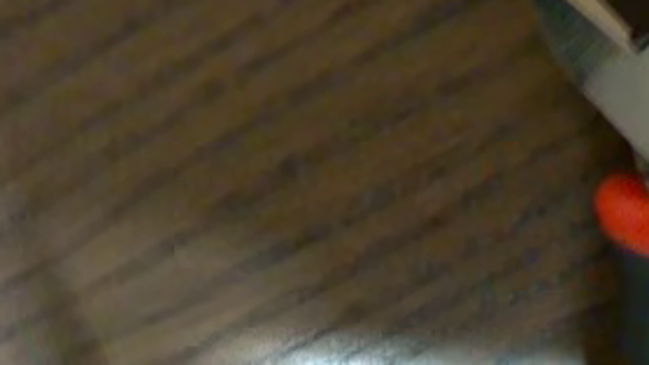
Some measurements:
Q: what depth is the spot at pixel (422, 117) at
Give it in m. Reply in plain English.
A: In this image, the depth of the spot at pixel (422, 117) is roughly 0.075 meters.
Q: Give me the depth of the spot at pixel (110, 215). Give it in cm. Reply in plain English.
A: The depth of the spot at pixel (110, 215) is 8.5 centimeters.
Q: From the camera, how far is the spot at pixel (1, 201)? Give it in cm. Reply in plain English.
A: The spot at pixel (1, 201) appears at a camera distance of 8.7 centimeters.
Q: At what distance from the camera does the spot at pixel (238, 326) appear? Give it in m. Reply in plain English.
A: Along the camera's viewing axis, the spot at pixel (238, 326) is 0.086 meters out.
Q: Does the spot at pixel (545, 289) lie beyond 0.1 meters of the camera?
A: No.
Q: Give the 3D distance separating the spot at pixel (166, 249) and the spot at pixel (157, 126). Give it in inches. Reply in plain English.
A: The distance of the spot at pixel (166, 249) from the spot at pixel (157, 126) is about 0.5 inches.
